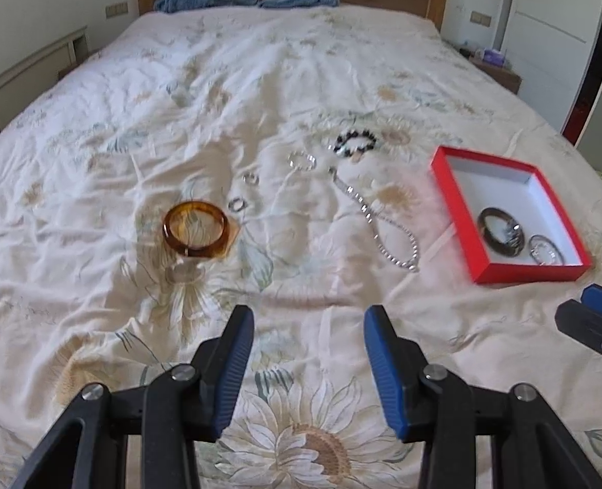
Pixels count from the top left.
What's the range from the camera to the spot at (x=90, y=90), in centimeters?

67.1 cm

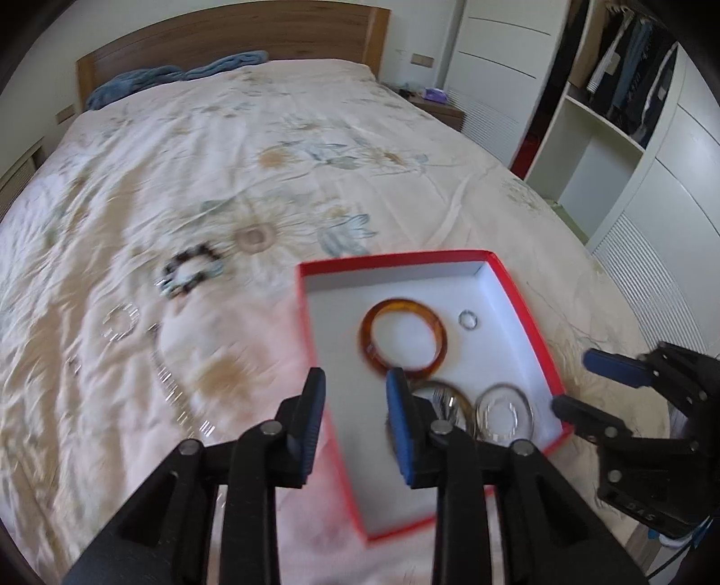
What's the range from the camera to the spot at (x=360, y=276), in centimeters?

24.2 cm

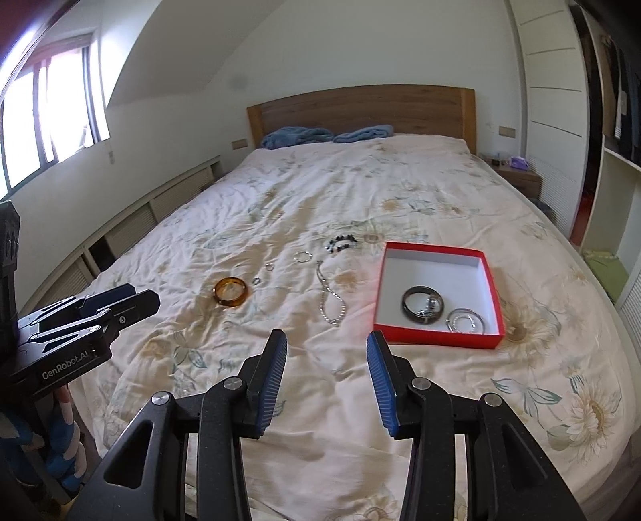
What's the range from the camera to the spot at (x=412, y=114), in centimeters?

151.8 cm

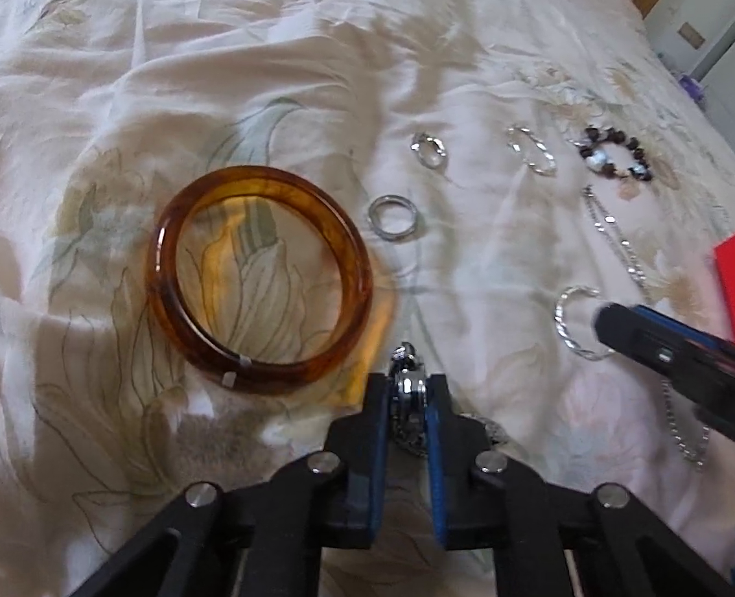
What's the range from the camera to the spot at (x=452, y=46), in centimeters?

23.7 cm

